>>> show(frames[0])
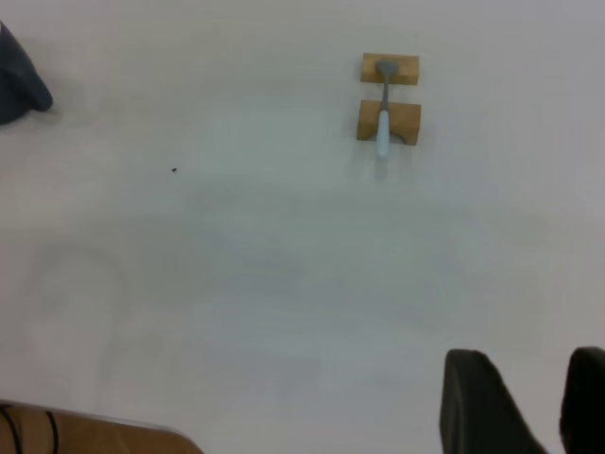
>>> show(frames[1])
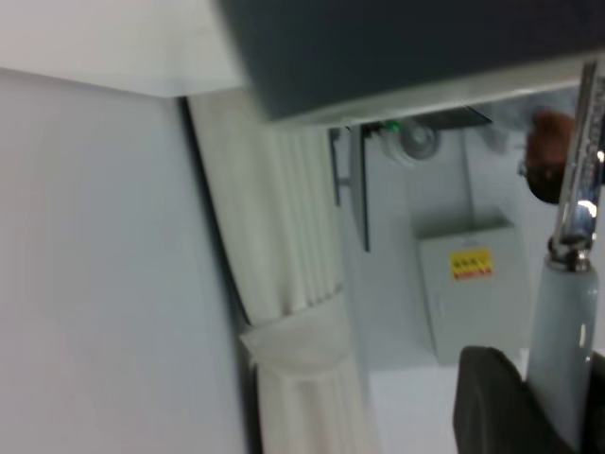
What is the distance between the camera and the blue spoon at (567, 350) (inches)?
~4.2 inches
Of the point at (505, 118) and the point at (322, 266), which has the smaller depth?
the point at (322, 266)
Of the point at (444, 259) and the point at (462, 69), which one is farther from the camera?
the point at (444, 259)
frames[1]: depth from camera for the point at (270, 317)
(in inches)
~33.5 inches
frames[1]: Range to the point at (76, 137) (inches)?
~20.2 inches
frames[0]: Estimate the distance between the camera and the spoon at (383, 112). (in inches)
~21.6 inches
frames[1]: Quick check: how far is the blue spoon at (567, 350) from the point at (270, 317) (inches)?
~29.9 inches
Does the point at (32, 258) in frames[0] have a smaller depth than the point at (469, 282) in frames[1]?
yes
